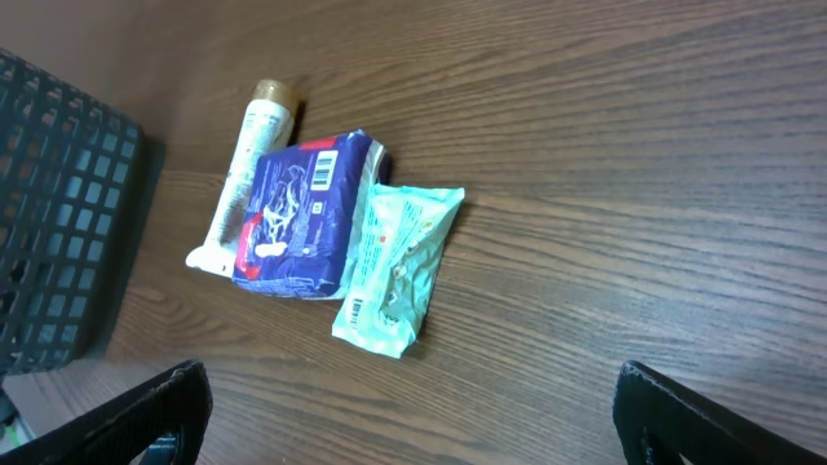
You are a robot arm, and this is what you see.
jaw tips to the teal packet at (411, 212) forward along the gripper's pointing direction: 21 centimetres
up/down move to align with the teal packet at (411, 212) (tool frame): Down: 4 centimetres
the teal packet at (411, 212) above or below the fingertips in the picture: Above
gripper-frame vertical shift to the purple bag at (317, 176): Down: 3 centimetres
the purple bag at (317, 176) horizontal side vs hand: Left
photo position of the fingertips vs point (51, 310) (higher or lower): Lower
